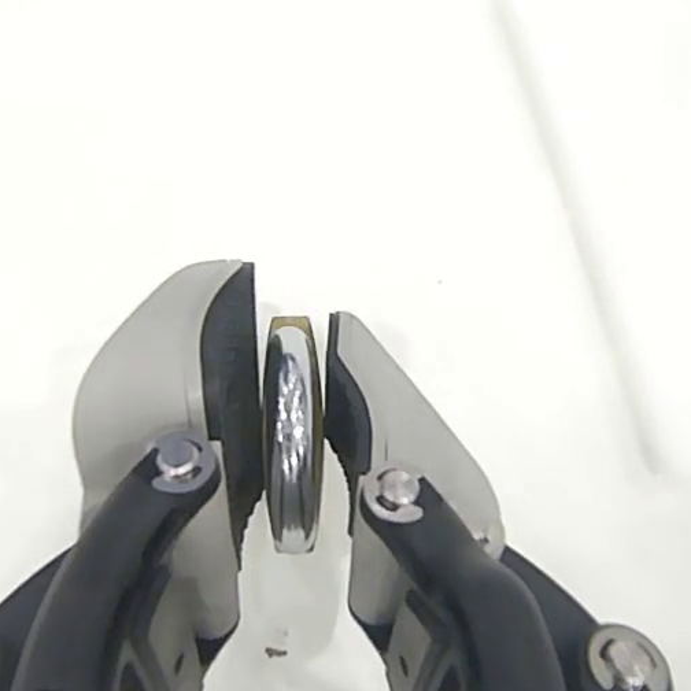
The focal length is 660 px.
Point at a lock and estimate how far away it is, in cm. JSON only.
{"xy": [288, 429], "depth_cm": 10.6}
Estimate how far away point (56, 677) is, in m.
0.066
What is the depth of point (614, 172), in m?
0.166
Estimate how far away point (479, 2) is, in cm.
16.7
